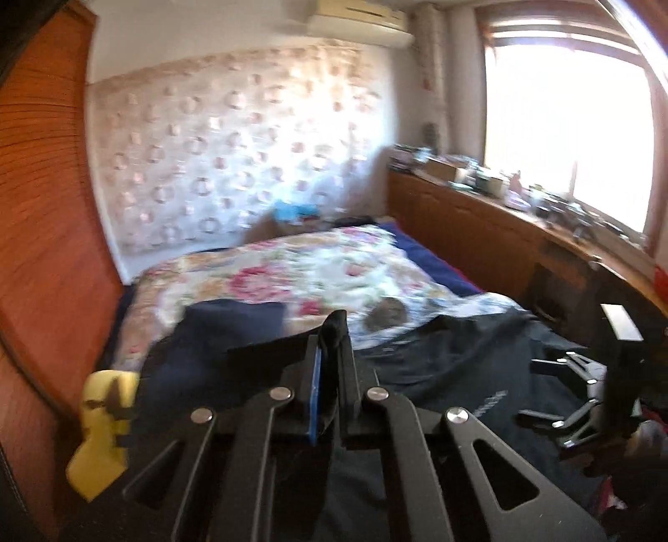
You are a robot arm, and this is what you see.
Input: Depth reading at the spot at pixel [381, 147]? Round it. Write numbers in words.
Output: two hundred one centimetres
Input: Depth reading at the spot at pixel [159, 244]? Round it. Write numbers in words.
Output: one hundred sixty-eight centimetres
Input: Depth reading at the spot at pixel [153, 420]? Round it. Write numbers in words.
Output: seventeen centimetres
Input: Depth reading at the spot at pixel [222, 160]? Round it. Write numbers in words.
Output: one hundred sixty centimetres
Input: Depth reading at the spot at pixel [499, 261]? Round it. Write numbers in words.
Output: one hundred thirty-one centimetres
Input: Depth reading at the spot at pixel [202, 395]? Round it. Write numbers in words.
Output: twenty centimetres
